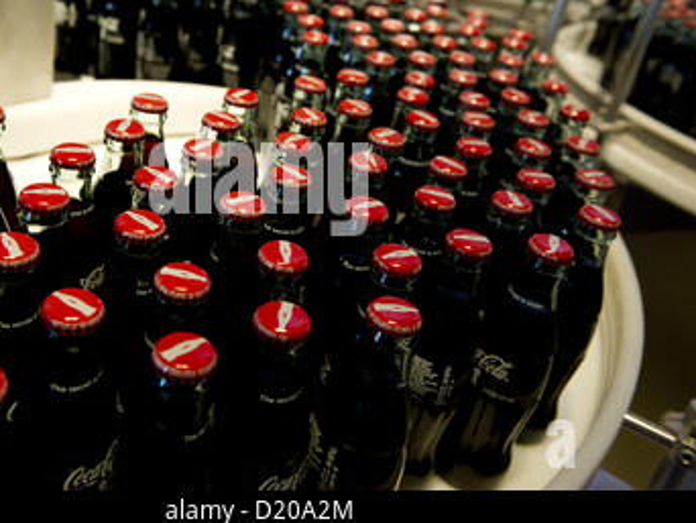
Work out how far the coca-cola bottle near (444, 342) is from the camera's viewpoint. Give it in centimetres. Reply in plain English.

About 57.1 cm from the camera.

